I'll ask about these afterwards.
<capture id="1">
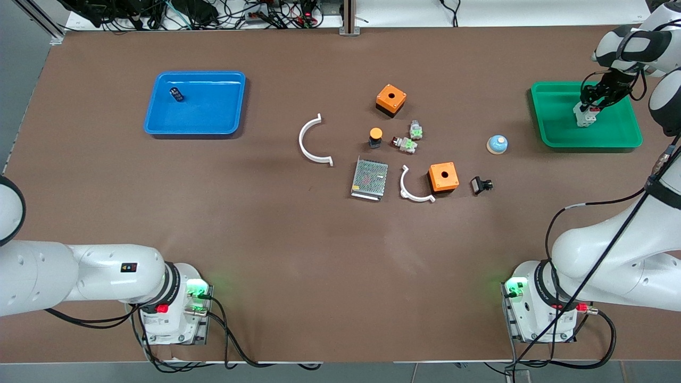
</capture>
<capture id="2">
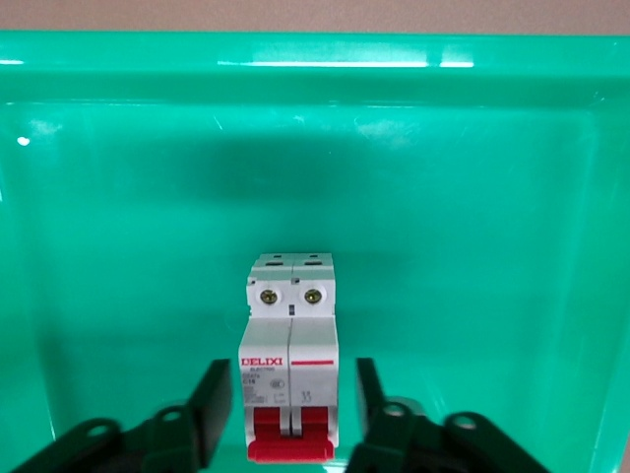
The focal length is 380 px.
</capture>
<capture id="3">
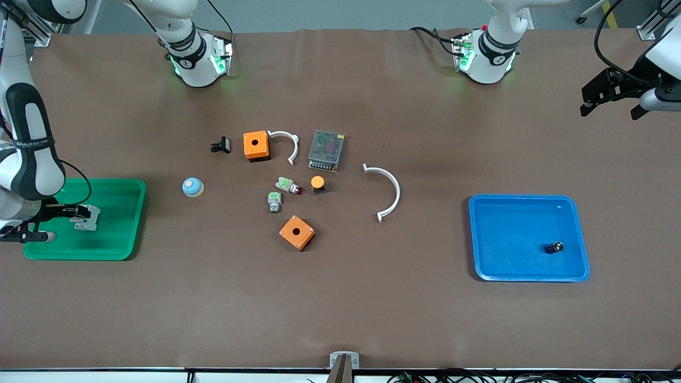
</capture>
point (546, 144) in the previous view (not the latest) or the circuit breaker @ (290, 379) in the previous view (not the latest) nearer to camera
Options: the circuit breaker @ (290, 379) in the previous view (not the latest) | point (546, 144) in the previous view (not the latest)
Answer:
the circuit breaker @ (290, 379) in the previous view (not the latest)
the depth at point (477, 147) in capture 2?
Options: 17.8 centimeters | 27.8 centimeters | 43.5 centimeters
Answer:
17.8 centimeters
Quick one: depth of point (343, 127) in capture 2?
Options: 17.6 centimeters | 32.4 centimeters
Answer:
17.6 centimeters
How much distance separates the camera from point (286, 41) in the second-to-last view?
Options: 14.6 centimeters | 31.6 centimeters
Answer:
14.6 centimeters
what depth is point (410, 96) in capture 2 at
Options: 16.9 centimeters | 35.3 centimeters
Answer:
16.9 centimeters
